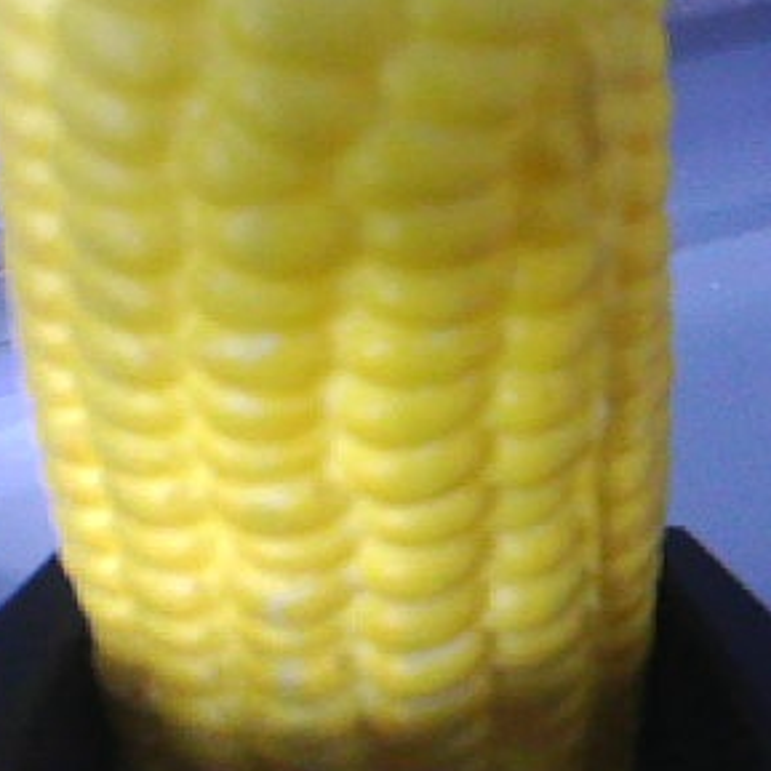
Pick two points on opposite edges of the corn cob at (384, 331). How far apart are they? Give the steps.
Physical size ≈ 4.4 cm
Edge pixels: (19, 337), (670, 328)
Size in pixels = √((670 - 19)² + (337 - 328)²) = 651 px
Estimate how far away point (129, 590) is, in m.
0.088
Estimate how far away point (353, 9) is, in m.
0.071
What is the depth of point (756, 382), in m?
1.144
